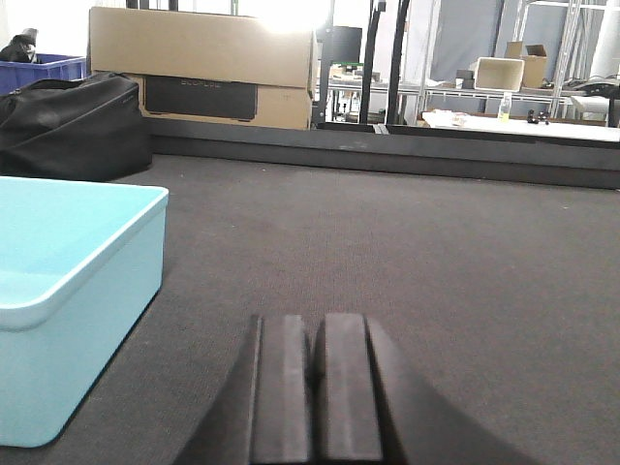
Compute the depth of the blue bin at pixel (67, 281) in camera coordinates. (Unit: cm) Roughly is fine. 28 centimeters.
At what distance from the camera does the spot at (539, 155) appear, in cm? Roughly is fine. 105 centimeters.
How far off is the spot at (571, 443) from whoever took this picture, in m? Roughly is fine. 0.32 meters.
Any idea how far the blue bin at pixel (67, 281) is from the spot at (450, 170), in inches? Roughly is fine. 35 inches.
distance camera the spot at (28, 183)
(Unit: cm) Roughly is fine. 47 centimeters.
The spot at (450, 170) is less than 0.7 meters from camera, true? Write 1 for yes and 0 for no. 0
